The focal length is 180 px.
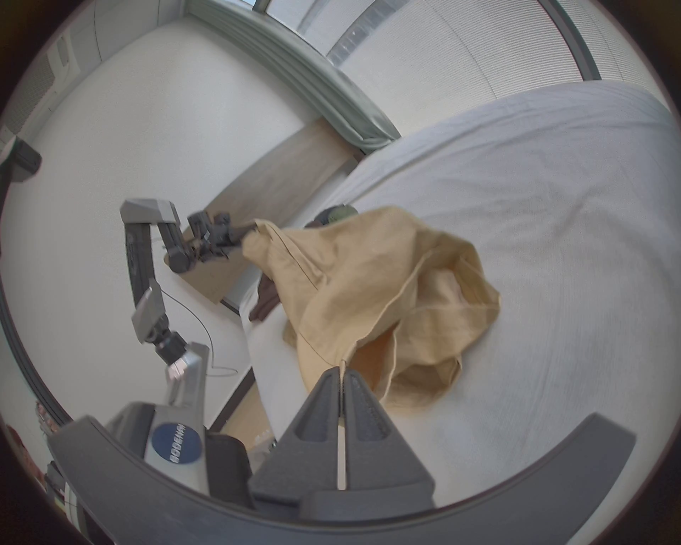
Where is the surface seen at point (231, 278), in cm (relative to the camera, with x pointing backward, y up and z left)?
(-90.5, -3.2, 59.6)

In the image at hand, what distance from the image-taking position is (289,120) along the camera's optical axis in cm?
106.6

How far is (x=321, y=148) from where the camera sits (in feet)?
3.764

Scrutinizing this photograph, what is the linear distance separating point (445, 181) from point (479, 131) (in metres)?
0.310

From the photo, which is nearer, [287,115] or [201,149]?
[201,149]

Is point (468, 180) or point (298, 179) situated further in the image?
point (298, 179)

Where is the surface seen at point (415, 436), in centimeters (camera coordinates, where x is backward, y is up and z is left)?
(-12.5, -14.9, -6.8)

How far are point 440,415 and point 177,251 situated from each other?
1.701ft

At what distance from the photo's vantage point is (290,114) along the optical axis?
1.062 metres

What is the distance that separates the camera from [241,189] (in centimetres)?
91.6

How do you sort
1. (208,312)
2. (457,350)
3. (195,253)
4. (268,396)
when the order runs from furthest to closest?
(208,312) > (195,253) > (268,396) > (457,350)

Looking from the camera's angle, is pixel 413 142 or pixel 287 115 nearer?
pixel 413 142

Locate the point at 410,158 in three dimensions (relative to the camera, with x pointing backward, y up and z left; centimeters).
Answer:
(-62.6, 45.1, -27.2)

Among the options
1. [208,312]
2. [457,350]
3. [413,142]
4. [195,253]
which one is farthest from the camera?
[208,312]

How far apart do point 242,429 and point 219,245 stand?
4.046 ft

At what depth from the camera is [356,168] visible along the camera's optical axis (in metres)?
1.209

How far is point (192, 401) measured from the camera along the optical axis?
237 mm

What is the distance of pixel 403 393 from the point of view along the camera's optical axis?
147 mm

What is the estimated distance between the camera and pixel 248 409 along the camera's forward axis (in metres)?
0.955

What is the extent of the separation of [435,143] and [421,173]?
0.864 ft

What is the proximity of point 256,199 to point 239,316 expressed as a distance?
2.311 ft

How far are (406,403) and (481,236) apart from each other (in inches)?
9.01

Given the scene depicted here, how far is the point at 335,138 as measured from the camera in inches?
46.65
